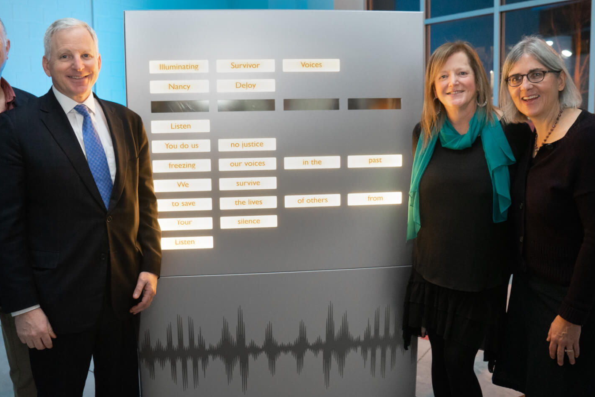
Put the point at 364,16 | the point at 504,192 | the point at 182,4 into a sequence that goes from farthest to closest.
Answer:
the point at 182,4 → the point at 364,16 → the point at 504,192

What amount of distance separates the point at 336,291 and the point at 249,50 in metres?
1.05

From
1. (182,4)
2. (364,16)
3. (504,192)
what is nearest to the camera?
(504,192)

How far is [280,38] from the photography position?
5.90 ft

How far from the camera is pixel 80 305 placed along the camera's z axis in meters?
1.46

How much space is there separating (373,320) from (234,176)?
0.87m

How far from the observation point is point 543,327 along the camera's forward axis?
5.12 feet

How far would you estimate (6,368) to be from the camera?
9.03 ft

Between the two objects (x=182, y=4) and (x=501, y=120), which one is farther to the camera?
(x=182, y=4)

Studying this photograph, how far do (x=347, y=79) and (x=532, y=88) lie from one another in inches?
26.2

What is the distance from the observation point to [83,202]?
4.67 feet

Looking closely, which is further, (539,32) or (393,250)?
(539,32)

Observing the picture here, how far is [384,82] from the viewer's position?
190cm

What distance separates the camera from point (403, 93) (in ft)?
6.32

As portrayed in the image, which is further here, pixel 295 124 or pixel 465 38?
pixel 465 38

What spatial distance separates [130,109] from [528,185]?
54.0 inches

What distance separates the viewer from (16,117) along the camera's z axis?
4.48 ft

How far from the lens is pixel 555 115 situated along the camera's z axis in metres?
1.52

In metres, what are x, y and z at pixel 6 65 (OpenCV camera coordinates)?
(-3.19, -1.46, 4.90)

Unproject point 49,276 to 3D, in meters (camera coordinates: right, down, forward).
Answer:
(-0.77, 0.24, 1.42)

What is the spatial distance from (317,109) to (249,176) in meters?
0.38

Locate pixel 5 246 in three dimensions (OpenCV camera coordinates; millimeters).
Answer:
(-873, 144, 1353)

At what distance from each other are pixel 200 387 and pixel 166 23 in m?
1.49
